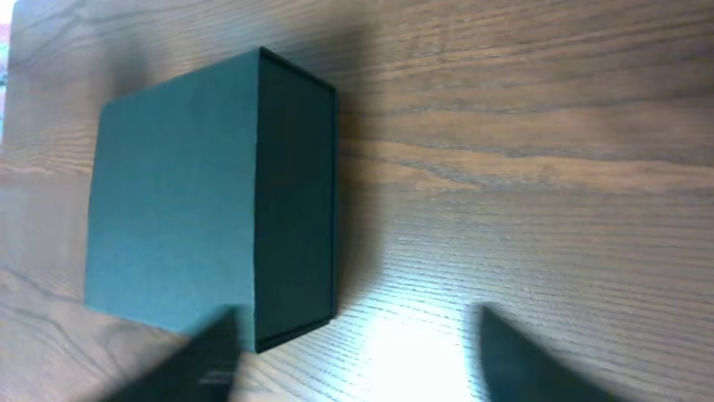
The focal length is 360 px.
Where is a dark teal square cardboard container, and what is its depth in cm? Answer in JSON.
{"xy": [212, 235], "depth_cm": 22.7}
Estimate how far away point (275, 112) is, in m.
0.23
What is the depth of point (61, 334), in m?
0.54
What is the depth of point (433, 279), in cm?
23.8
